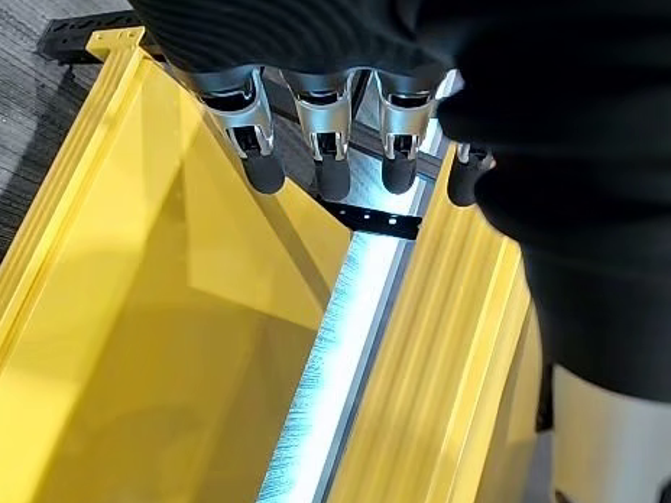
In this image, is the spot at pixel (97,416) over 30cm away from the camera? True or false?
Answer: true
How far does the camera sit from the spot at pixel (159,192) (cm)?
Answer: 44.4cm
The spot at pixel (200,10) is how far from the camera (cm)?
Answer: 8.1cm
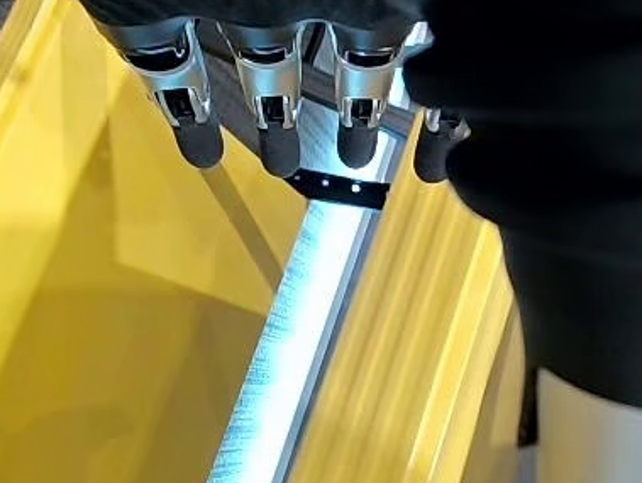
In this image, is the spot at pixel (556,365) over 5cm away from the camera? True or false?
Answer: true
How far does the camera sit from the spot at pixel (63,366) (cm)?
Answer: 43.5cm
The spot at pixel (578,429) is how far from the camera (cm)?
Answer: 6.5cm
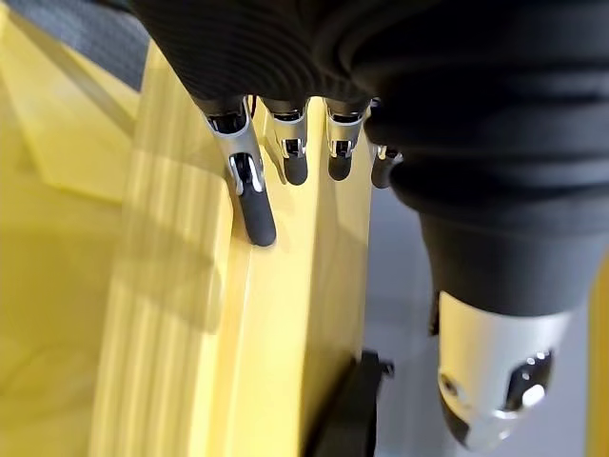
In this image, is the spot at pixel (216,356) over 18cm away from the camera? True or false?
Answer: false
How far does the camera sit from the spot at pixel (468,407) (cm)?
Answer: 7.6cm
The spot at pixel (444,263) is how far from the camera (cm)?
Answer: 6.3cm
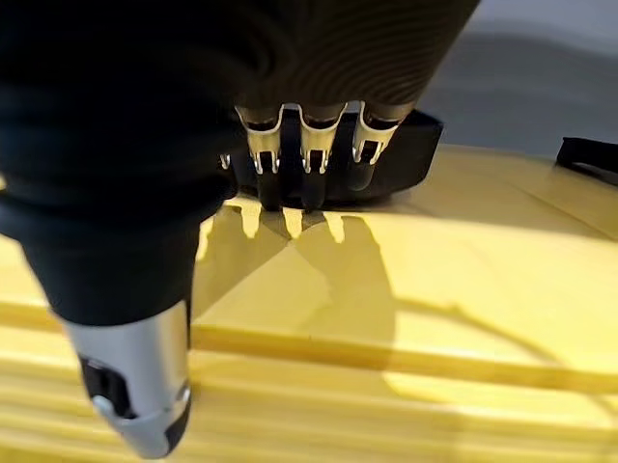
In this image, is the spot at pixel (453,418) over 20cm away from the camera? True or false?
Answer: false
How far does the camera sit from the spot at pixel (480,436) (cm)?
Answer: 9.0cm
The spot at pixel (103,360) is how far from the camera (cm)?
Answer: 6.3cm
